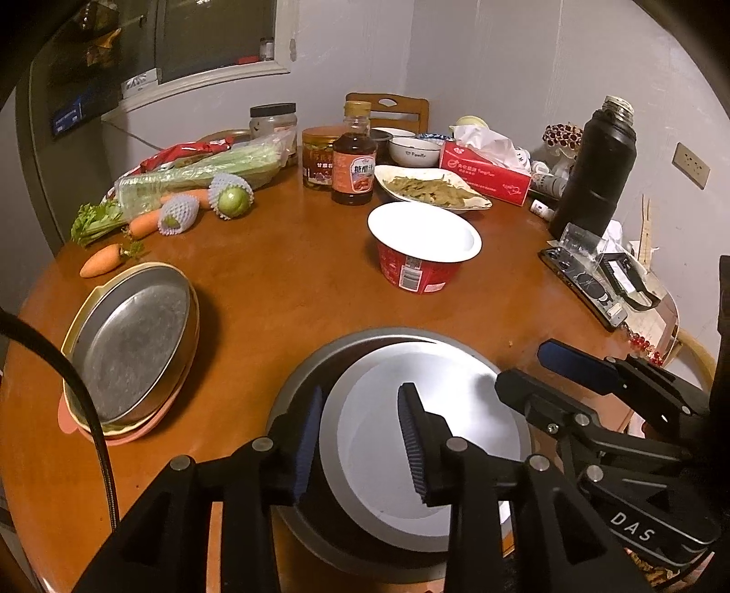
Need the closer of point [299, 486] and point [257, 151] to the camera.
Closer: point [299, 486]

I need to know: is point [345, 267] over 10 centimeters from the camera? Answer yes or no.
Yes

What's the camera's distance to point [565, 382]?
20 centimeters from the camera.

